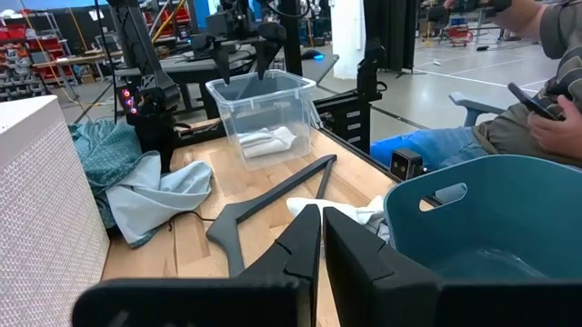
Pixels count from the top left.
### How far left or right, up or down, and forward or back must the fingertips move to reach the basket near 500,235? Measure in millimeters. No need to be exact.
Right 236mm; down 141mm; forward 202mm

